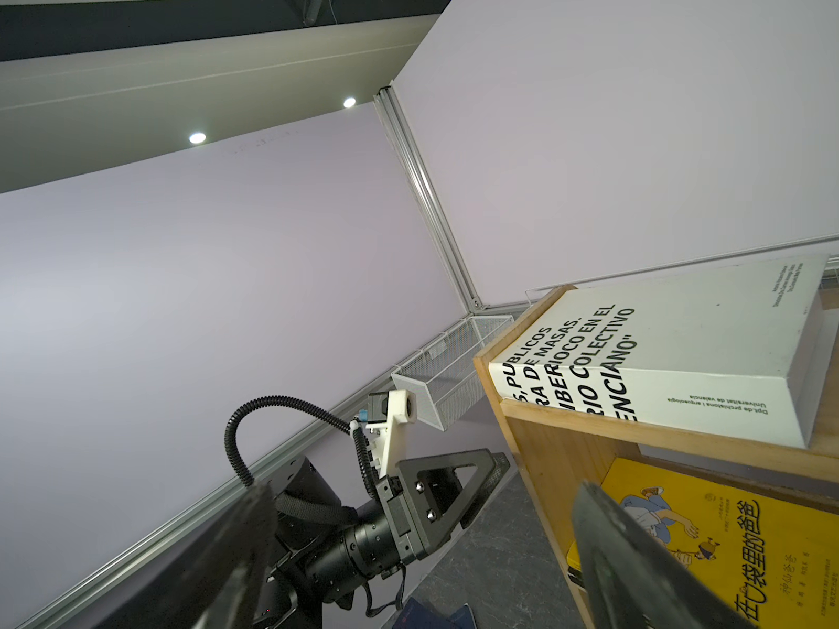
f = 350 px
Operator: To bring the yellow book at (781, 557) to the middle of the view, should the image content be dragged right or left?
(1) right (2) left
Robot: 2
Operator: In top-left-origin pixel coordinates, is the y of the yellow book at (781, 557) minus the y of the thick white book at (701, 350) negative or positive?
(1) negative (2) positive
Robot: 2
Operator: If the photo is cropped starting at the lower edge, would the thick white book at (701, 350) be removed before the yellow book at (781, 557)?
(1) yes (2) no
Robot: 2
